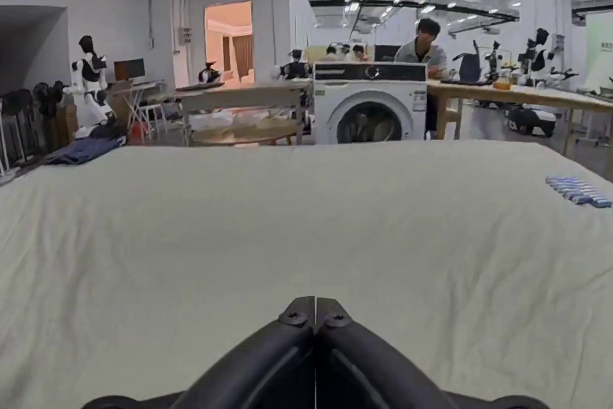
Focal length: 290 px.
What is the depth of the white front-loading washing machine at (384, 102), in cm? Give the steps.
Physical span ≈ 58.3 cm
Endpoints: (313, 102), (426, 102)
Span in the image = 426 − 313 = 113 px
Distance from the camera = focal length × physical span / span in the image = 290 × 58.3 / 113 = 149.6 cm
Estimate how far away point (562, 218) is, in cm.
45.3
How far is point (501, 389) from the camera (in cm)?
19.4
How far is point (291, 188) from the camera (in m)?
0.66
